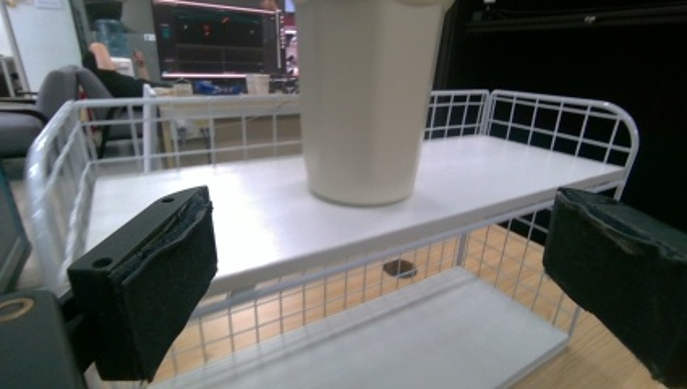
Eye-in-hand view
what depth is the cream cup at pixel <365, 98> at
That's 178 mm.

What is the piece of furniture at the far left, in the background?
A grey chair

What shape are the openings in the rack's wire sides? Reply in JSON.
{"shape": "rectangular"}

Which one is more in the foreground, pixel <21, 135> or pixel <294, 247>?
Pixel <294, 247> is closer.

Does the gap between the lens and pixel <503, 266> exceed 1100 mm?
no

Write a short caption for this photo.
A robot gripper reaches toward a pale container on a white wire-sided shelf.

